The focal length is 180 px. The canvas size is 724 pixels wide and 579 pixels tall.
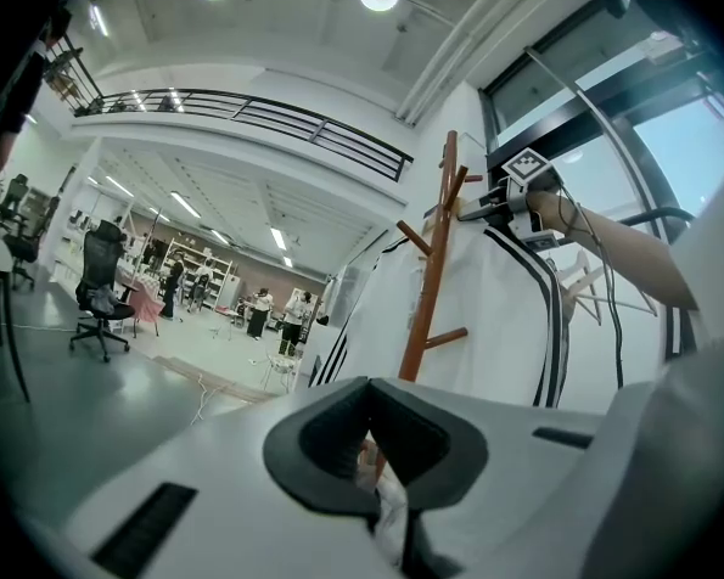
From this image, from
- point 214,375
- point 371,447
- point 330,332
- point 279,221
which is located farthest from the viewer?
point 279,221

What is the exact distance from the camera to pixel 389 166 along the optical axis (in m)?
2.457

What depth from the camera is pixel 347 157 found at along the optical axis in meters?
2.253

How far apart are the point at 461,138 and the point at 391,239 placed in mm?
1382

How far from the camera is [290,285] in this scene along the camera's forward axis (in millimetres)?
5630

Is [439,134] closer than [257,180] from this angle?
Yes

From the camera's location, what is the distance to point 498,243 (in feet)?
0.937

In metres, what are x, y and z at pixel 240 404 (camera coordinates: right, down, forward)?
(-1.262, 1.180, 1.522)

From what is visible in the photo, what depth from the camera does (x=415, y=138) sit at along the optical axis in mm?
2790

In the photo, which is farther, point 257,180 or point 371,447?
point 257,180

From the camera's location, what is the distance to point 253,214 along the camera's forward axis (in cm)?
349.3

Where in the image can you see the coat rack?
(427,286)

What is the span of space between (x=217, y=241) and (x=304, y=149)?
5.135 metres

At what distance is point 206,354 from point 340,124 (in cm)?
436.8

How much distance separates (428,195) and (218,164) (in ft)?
8.433

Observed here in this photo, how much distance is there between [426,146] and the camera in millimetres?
2213

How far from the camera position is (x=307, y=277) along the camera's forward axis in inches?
228.86

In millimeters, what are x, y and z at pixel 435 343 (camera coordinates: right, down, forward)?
(132, 99, 312)

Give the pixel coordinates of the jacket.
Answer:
[503,336]
